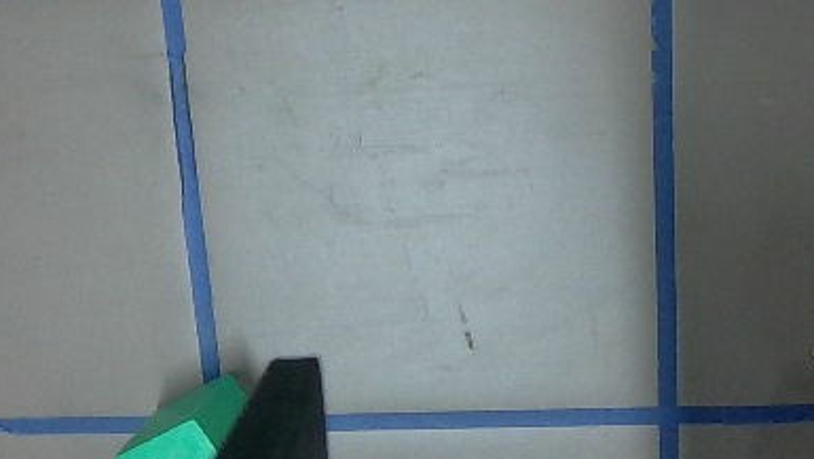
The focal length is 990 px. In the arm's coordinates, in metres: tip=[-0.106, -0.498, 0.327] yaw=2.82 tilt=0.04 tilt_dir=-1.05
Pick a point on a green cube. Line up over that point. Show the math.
Green cube: pixel (178, 443)
Where the gripper would land: (608, 89)
Error right in the picture ≈ -0.214 m
Error up in the picture ≈ -0.169 m
Picture right, in the arm's axes = (cos(yaw), sin(yaw)) = (cos(2.82), sin(2.82)) = (-0.949, 0.316)
Picture up, in the arm's axes = (-sin(yaw), cos(yaw)) = (-0.316, -0.949)
Move = error right * picture right + error up * picture up = -0.214 * (-0.949, 0.316) + (-0.169) * (-0.316, -0.949) = (0.256, 0.093) m
Goal = tip + move = (-0.106, -0.498) + (0.256, 0.093) = (0.150, -0.405) m
Distance to move = sqrt(0.256^2 + 0.093^2) = 0.272 m
Lined up before moving (within 0.02 m)? 0.272 >= 0.02, so no
